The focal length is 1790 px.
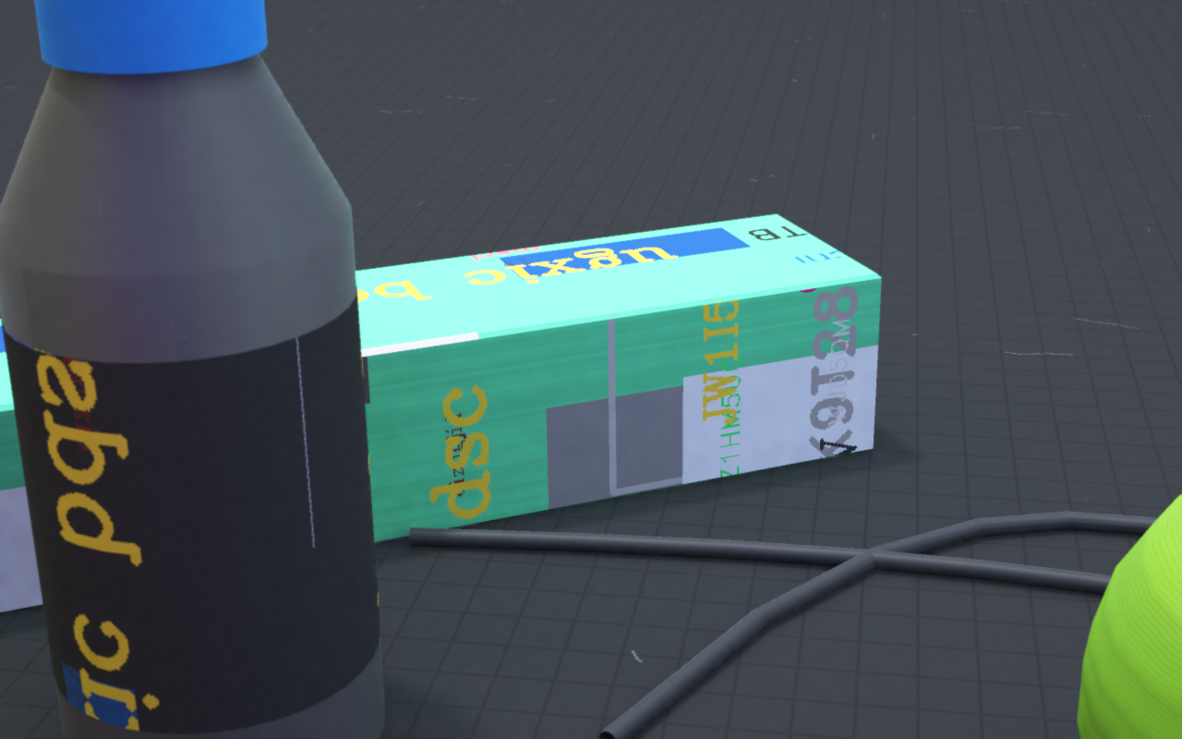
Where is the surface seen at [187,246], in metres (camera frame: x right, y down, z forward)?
(-0.052, -0.016, 0.231)

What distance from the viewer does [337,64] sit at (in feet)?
2.411

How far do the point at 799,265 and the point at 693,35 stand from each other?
42.9 centimetres

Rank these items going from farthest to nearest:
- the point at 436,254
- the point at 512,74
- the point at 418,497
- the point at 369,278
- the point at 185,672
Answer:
1. the point at 512,74
2. the point at 436,254
3. the point at 369,278
4. the point at 418,497
5. the point at 185,672

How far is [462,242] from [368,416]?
18.8 centimetres

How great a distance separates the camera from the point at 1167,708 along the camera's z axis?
0.667 feet

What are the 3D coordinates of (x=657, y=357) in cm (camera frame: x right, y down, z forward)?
(1.3, -0.2, 34.9)

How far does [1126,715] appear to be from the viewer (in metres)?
0.210

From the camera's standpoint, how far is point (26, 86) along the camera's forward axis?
27.77 inches

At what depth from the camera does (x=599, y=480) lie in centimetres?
35.4

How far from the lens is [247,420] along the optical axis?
0.241 meters

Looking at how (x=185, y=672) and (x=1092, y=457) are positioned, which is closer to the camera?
(x=185, y=672)

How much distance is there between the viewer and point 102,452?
240mm

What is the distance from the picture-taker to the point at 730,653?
30.0cm

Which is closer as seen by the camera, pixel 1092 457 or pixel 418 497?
pixel 418 497

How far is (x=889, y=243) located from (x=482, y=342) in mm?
204

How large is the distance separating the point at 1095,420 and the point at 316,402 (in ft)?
0.674

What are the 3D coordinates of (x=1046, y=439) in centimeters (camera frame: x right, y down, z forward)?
(9.7, 1.5, 38.1)

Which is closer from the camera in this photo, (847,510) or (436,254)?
(847,510)

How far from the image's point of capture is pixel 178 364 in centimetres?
23.5

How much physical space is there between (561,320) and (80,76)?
12.6 cm

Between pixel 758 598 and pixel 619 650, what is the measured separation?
0.031 m

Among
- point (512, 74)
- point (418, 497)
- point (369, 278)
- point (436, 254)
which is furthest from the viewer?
point (512, 74)
